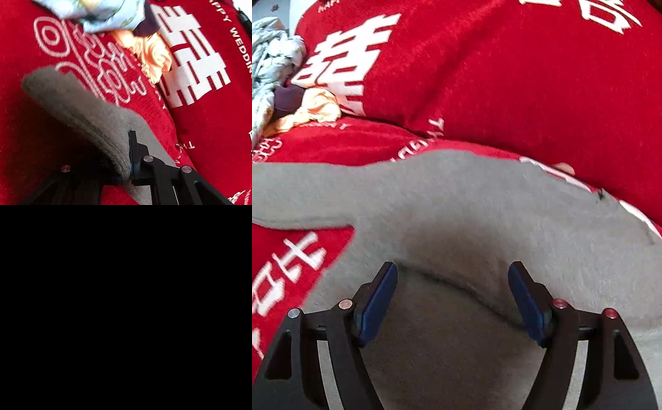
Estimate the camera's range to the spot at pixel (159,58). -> 335 mm.
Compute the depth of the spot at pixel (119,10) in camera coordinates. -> 159 mm.
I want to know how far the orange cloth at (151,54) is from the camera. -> 331 mm.
